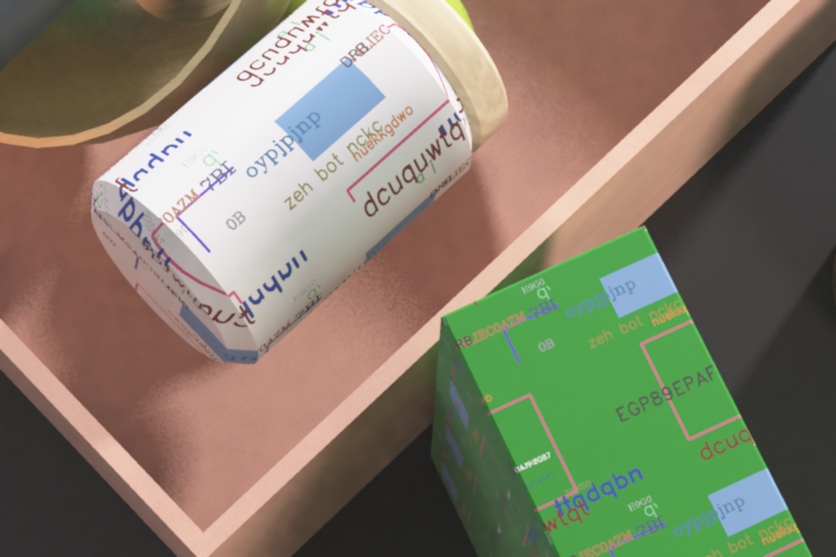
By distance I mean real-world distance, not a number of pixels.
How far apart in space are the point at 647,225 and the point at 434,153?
5.79 inches

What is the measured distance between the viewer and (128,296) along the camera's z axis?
0.811m

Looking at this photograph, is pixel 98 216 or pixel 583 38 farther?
pixel 583 38

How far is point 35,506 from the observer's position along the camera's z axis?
2.612ft

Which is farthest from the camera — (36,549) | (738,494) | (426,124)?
(36,549)

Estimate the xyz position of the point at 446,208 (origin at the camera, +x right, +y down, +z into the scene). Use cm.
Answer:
(1.0, -2.4, 82.0)

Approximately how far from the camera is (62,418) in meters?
0.702

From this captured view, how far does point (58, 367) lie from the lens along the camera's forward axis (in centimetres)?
80.5

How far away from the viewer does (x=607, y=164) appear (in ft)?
2.303

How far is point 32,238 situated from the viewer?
816 millimetres

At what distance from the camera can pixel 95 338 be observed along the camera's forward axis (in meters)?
0.808

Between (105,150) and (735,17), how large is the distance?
8.74 inches

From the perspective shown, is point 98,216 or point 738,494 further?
point 98,216

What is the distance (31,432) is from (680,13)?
0.867ft

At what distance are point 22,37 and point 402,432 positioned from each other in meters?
0.177

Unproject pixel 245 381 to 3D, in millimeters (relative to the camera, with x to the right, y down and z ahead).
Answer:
(-58, 34, 804)

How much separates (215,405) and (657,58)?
193 millimetres

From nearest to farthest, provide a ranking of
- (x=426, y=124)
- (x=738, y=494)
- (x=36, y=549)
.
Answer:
(x=738, y=494) < (x=426, y=124) < (x=36, y=549)

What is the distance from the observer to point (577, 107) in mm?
830

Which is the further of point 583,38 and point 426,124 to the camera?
point 583,38

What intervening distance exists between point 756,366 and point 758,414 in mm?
16

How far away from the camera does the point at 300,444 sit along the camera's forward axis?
680 mm

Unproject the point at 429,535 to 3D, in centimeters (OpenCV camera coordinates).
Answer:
(0.4, 8.5, 79.5)
